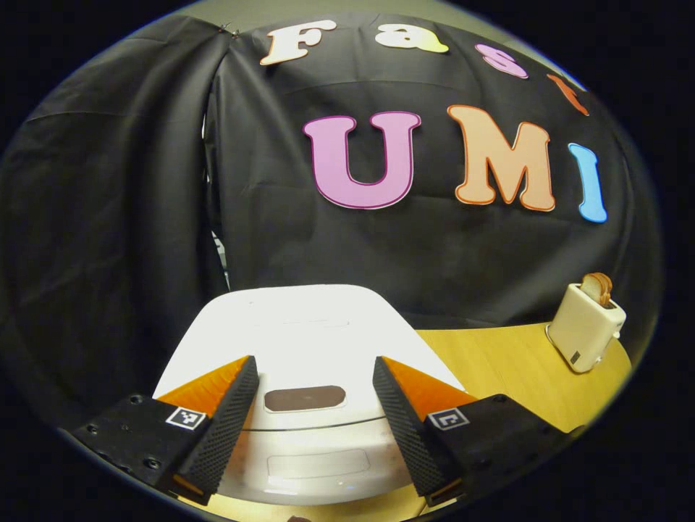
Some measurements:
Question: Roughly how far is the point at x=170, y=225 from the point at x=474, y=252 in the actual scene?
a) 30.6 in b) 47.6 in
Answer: a

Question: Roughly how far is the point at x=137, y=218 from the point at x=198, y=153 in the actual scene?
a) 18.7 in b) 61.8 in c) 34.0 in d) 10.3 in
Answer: d

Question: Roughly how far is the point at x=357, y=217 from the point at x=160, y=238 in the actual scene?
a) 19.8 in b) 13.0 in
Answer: a

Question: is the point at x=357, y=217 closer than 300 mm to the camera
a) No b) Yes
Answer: a

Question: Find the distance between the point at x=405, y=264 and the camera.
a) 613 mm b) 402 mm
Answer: a

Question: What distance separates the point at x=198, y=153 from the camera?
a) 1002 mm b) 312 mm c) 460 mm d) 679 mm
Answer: c

